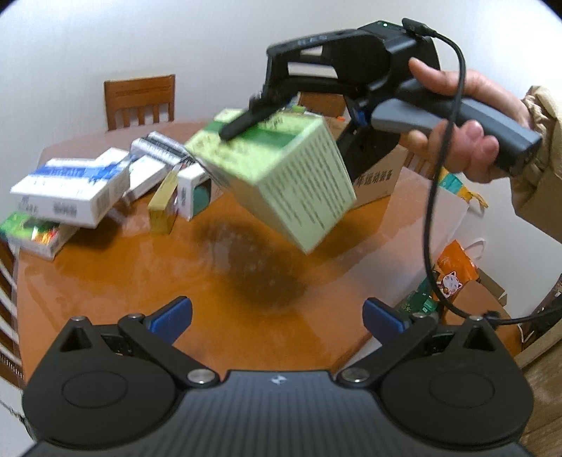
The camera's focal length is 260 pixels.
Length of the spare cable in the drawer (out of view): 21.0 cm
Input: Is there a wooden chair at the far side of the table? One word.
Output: Yes
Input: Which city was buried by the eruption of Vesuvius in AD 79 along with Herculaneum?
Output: Pompeii was buried by that eruption.
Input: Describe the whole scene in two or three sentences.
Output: A shiny brown table holds several small boxes, with a wooden chair behind it at the far end. A hand on the right holds a black device with a cable, and a green and white box is up close in the middle of the view. Two black rounded gripper fingers show at the bottom edge.
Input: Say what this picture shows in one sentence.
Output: A wrist-camera view of a glossy brown table with assorted boxes on it, while a person's hand holds a black device on the right.
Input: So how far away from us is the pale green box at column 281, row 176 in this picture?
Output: ~4.8 in
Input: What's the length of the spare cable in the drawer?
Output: 21.0 cm
